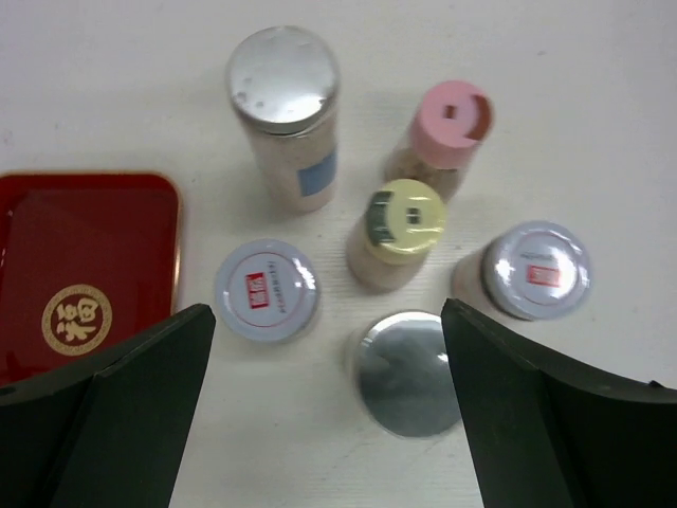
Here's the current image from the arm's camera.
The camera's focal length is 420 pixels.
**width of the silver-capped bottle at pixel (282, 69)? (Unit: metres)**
0.052

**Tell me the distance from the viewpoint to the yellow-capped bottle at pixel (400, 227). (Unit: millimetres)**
241

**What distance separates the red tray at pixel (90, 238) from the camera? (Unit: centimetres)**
34.4

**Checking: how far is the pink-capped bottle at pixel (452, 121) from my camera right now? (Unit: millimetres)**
254

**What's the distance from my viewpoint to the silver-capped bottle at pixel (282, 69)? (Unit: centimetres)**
21.1

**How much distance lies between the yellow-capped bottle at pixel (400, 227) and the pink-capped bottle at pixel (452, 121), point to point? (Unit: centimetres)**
7.5

